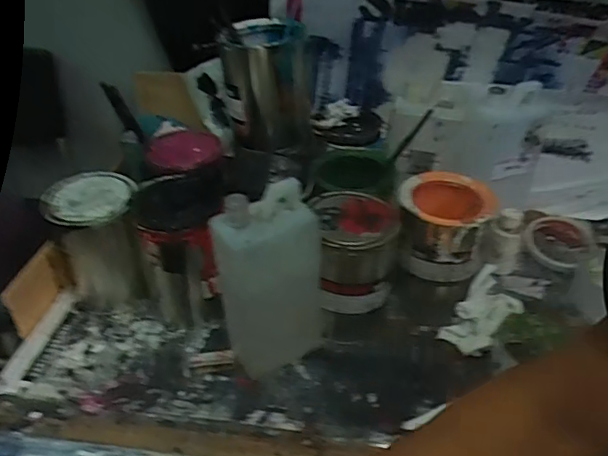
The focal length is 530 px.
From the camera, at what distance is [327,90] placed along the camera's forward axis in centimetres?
78.9

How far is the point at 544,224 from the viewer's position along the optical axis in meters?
0.77

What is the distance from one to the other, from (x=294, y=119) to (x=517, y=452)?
1.580 feet

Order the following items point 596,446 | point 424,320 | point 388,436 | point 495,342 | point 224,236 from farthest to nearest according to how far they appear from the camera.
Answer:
point 424,320, point 495,342, point 388,436, point 224,236, point 596,446

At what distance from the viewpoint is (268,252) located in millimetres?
495

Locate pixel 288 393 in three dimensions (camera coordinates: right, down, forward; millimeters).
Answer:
(-17, 182, 583)

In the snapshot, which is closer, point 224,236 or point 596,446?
point 596,446

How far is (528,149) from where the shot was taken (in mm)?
710

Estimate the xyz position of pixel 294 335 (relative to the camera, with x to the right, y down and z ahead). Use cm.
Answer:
(-1.1, 12.7, 62.8)

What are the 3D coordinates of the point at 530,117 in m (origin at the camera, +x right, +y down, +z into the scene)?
(0.297, -0.144, 0.698)

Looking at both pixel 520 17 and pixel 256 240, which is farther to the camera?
pixel 520 17

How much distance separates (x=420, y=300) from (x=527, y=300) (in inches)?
5.79

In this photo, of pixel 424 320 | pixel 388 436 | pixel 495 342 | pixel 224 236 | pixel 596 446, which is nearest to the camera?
pixel 596 446

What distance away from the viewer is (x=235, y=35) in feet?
2.16

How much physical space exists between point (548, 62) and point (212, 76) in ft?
1.53

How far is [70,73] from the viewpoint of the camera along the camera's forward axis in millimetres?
958

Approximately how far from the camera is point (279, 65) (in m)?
0.64

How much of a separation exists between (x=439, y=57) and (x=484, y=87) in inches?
2.99

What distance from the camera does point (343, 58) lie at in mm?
749

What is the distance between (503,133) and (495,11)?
0.15m

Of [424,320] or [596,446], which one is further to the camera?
[424,320]

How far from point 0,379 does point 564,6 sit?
0.78 m

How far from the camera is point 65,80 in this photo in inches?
37.92
